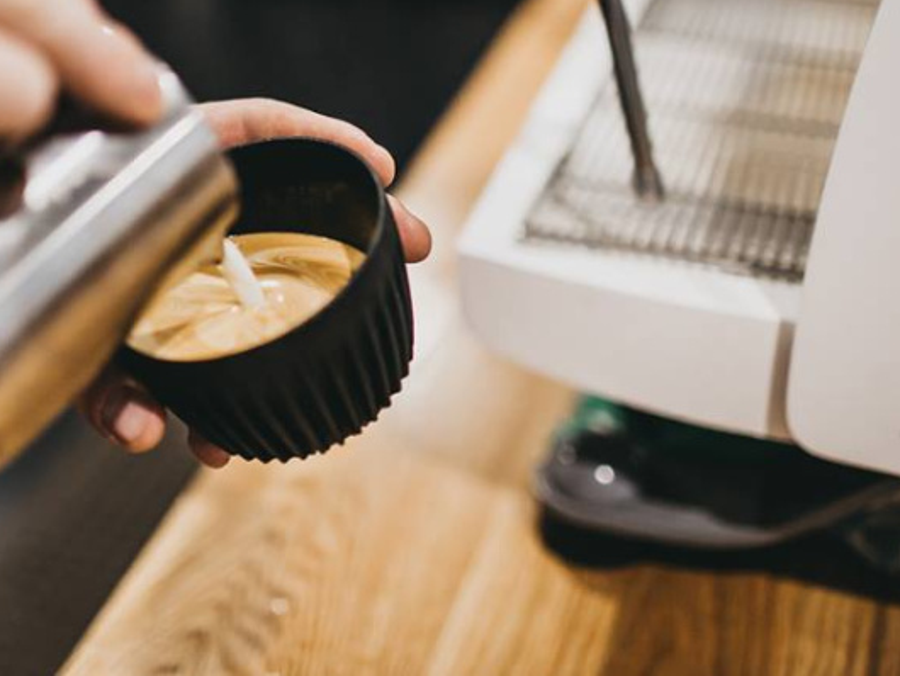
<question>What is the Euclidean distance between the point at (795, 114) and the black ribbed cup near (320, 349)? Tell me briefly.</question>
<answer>I'd say 16.3 inches.</answer>
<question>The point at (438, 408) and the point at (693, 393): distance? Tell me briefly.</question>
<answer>Straight line: 7.7 inches.</answer>
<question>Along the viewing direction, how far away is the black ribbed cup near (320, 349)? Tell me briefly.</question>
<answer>The black ribbed cup near (320, 349) sits about 26.9 inches away.</answer>
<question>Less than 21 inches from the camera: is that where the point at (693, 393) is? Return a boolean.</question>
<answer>false</answer>
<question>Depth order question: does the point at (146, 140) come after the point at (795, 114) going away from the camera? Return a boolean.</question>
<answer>false</answer>
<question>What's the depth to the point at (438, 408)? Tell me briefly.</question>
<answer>I'd estimate 41.3 inches.</answer>
